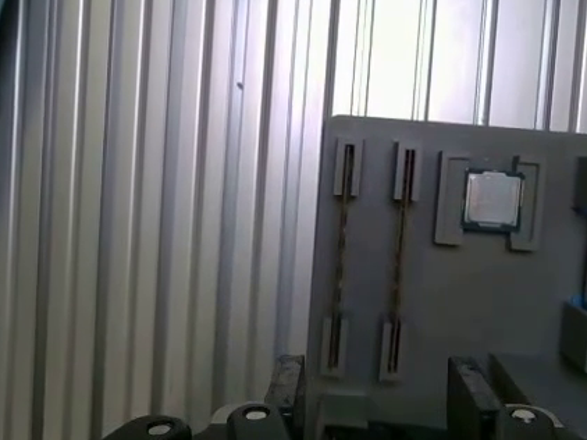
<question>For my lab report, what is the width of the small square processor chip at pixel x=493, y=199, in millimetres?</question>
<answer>It measures about 34 mm.</answer>
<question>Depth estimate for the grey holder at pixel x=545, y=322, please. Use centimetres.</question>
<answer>It's 34.6 cm away.</answer>
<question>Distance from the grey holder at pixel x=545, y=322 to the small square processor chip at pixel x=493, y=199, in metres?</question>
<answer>About 0.088 m, straight-line.</answer>
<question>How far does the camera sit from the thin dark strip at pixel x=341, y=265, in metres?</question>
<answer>Around 0.345 m.</answer>
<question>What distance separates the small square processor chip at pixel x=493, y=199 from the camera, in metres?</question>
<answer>0.331 m from the camera.</answer>
